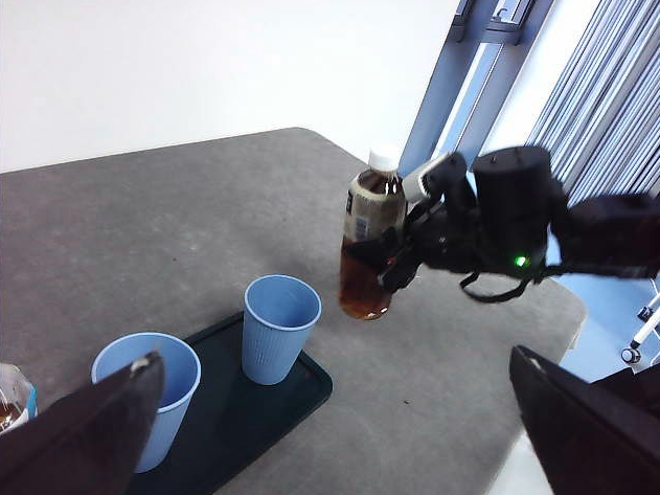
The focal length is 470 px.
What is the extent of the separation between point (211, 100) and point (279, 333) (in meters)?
0.641

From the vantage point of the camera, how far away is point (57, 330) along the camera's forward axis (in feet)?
1.776

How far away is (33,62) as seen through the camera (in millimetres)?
671

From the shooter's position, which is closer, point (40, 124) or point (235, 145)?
point (40, 124)

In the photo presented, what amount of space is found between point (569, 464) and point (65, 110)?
32.84 inches

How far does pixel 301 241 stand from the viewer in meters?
0.823

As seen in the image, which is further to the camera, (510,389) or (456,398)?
(510,389)

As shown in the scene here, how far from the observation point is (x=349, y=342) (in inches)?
25.98

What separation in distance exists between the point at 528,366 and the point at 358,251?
422 mm

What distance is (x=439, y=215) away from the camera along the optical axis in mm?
471

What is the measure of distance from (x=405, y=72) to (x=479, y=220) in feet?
4.070

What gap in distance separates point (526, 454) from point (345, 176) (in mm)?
680

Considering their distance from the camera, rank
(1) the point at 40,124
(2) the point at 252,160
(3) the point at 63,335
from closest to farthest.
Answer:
1. (3) the point at 63,335
2. (1) the point at 40,124
3. (2) the point at 252,160

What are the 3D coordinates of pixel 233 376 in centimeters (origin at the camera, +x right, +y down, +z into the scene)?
(-11.2, 15.0, 55.7)

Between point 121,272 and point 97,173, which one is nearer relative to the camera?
point 121,272

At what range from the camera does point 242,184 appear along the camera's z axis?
2.997ft

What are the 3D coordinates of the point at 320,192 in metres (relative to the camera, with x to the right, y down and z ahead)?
(-0.019, -0.115, 0.985)

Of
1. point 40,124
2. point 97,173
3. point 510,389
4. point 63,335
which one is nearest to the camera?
point 63,335

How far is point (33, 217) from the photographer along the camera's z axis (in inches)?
26.50

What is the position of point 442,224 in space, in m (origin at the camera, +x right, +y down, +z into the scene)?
(0.112, -0.023, 0.468)

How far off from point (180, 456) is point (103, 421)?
0.414 metres

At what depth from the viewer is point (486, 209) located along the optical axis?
41.2cm

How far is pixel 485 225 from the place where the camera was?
42.5cm
